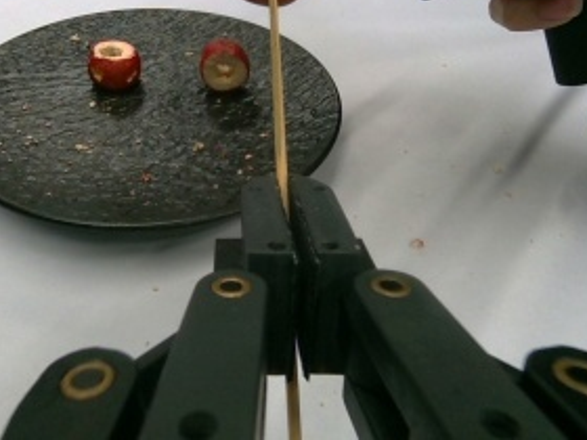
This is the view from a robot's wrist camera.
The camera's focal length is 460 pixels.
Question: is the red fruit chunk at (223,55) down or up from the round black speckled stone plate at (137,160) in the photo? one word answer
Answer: Up

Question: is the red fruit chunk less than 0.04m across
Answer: Yes

